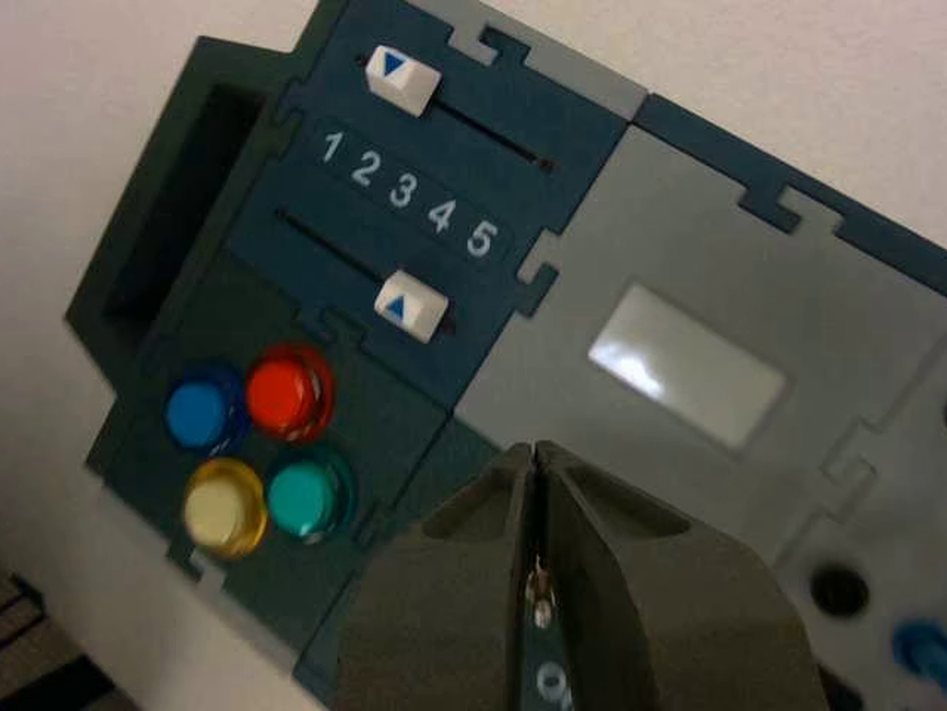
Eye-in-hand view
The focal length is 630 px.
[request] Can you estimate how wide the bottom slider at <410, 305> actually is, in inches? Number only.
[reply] 0.8
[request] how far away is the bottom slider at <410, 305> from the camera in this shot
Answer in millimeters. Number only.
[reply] 179
